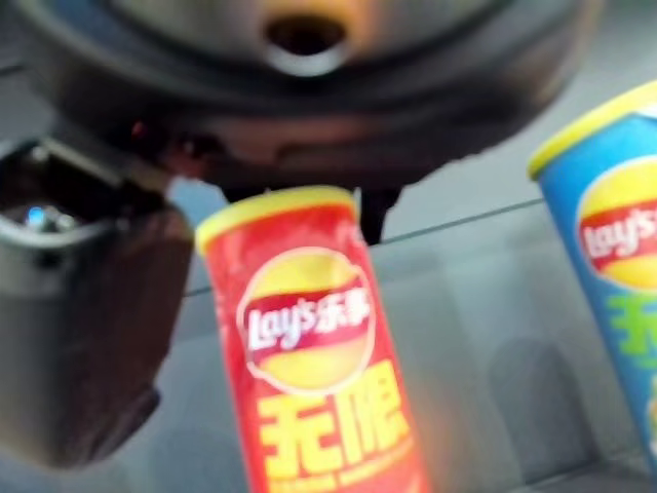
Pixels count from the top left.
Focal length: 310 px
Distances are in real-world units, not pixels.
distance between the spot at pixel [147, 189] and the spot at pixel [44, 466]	8 cm
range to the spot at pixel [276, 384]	10 cm
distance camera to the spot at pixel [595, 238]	13 cm
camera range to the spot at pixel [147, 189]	6 cm
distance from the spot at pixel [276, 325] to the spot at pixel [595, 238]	14 cm
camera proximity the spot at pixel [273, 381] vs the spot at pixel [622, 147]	The spot at pixel [273, 381]
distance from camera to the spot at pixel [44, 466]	8 cm
